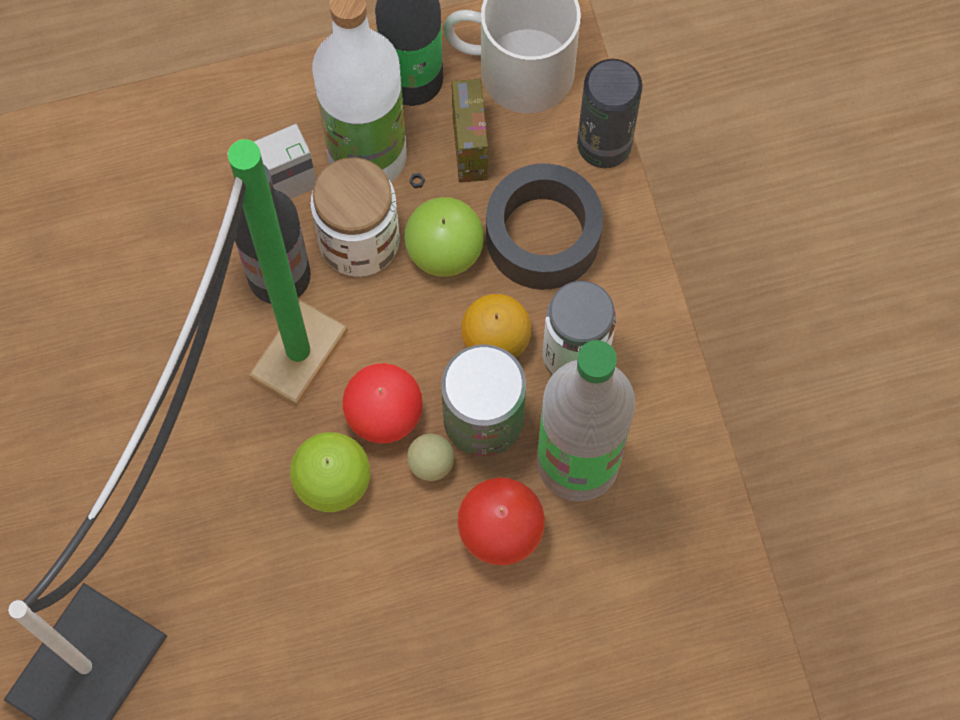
I'm wondering whether the can at (609, 112) is less wide than 0.1 m. Answer yes or no.

yes

Verify: width of the jar at (355, 216) > 0.03 m? Answer yes or no.

yes

Looking at this photo, what's the depth of the box at (470, 130), in meters?

1.81 m

